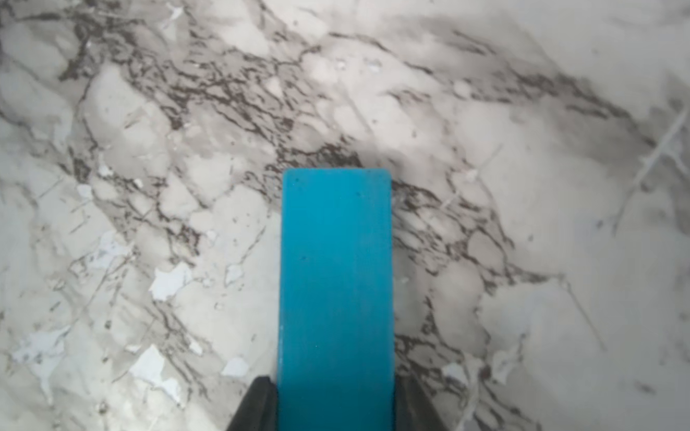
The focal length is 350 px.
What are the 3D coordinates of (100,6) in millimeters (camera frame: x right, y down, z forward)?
(-83, -67, 112)

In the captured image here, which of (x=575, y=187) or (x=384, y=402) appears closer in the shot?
(x=384, y=402)

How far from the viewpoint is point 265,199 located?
0.348ft

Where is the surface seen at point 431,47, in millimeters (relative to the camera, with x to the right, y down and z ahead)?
(28, -51, 113)

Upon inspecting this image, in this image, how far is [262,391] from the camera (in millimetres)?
88

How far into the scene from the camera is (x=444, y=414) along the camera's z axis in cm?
10.2

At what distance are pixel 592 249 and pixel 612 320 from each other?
0.019m

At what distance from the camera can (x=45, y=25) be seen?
111mm

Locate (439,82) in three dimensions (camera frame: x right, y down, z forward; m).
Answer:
(0.030, -0.040, 0.112)

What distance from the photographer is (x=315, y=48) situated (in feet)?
0.366

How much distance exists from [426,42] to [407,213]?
0.052 meters

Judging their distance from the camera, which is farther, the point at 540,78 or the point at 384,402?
the point at 540,78

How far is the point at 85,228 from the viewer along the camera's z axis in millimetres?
104

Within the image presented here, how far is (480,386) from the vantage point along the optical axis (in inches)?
4.04

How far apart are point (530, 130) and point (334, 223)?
0.224 feet

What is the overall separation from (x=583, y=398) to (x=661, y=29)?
0.109m

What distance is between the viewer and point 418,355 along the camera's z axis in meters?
0.103

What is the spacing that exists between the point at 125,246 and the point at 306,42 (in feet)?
0.272

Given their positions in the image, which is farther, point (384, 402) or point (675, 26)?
point (675, 26)

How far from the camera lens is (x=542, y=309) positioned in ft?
0.345
